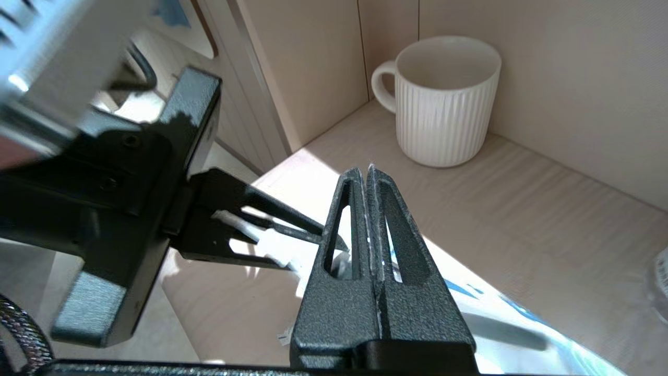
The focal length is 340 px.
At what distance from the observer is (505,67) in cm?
30.2

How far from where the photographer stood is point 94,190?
4.02 inches

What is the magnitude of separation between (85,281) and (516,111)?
0.35m

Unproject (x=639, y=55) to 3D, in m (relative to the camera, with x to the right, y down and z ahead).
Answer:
(0.204, -0.090, 0.223)

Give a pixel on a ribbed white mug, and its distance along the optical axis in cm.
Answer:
(443, 98), 27.5 cm

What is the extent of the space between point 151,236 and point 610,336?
11.07 inches

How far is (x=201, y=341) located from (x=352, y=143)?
245 millimetres

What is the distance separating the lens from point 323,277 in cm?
8.2

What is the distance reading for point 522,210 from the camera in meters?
0.29

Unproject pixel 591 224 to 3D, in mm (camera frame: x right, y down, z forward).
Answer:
(210, 29, 273)

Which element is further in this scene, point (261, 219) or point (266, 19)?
point (266, 19)

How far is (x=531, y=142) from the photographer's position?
327 millimetres

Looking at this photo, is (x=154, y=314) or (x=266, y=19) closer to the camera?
(x=266, y=19)

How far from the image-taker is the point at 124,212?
0.346 ft

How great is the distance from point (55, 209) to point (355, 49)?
0.33 meters

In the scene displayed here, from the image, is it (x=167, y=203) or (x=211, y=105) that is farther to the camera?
(x=211, y=105)

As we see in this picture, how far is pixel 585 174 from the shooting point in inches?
11.91

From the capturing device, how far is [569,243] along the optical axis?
267mm
